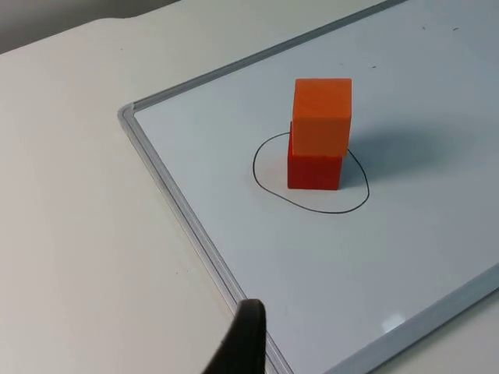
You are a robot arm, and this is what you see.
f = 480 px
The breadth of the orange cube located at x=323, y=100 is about 4.8 cm.
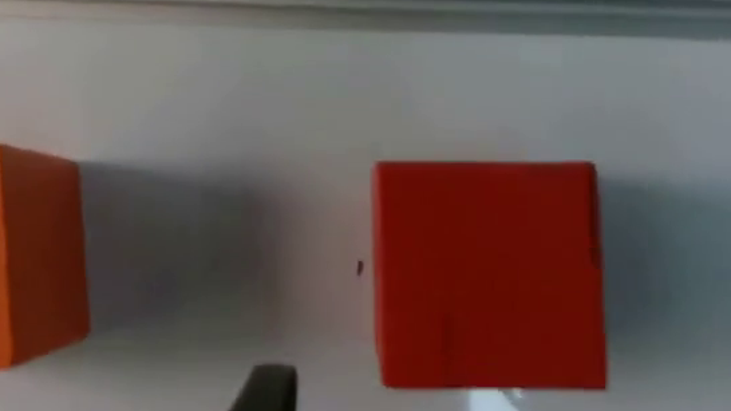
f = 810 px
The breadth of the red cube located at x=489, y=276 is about 4.9 cm.
